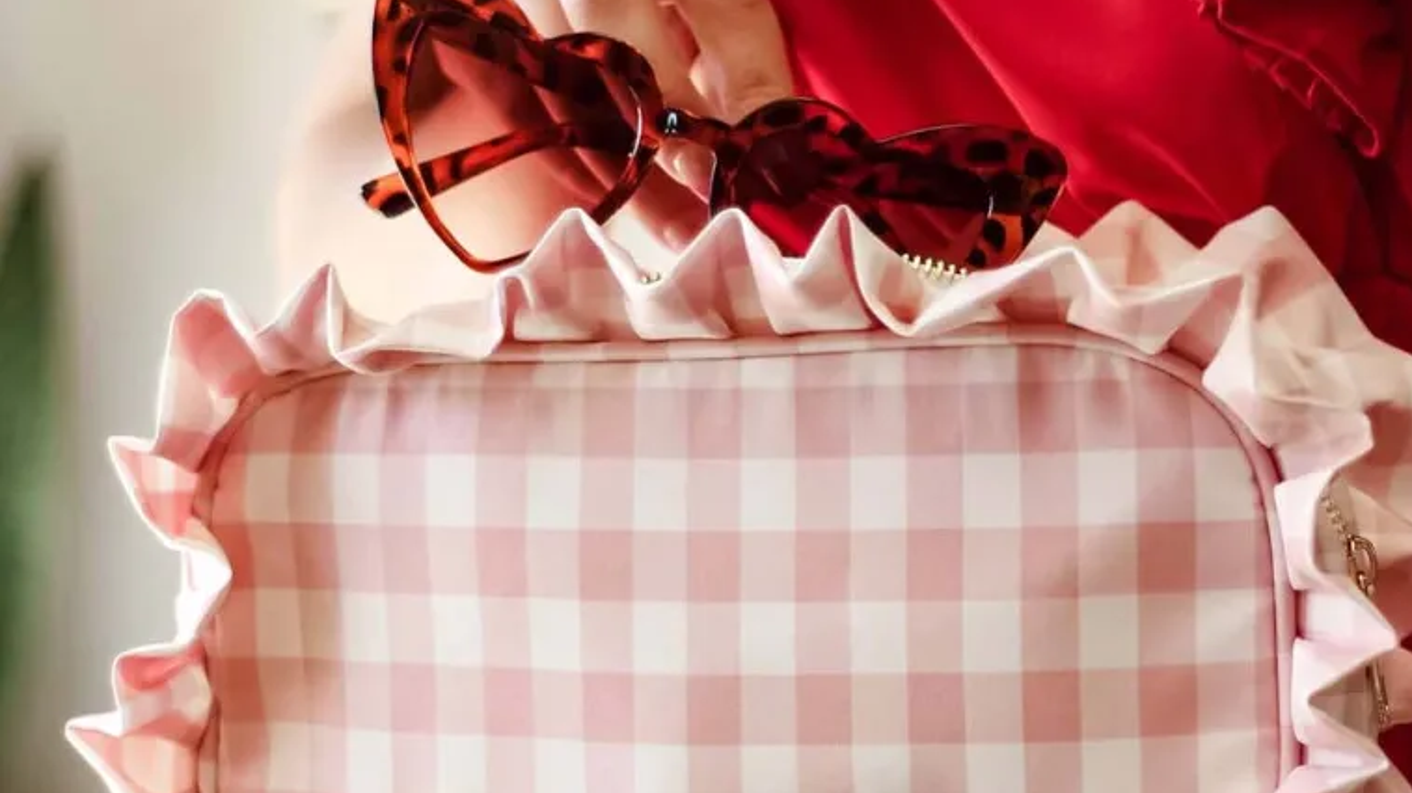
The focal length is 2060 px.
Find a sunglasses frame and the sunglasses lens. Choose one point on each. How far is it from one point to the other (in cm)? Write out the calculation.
Sunglasses frame: at (658, 121), depth ≈ 40.0 cm
Sunglasses lens: at (861, 187), depth ≈ 40.2 cm
Difference in the image plane ≈ 4.1 cm
Depth difference = 40.2 - 40.0 = 0.2 cm
Total distance = √(difference in the image plane² + depth difference²) = √(4.1² + 0.2²) = 4.1 cm
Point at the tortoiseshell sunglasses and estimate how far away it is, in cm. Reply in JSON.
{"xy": [615, 121], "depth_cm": 40.8}
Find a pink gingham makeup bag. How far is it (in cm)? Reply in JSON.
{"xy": [773, 643], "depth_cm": 38.7}
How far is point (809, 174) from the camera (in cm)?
40.1
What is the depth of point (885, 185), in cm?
40.2
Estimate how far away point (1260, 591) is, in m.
0.378
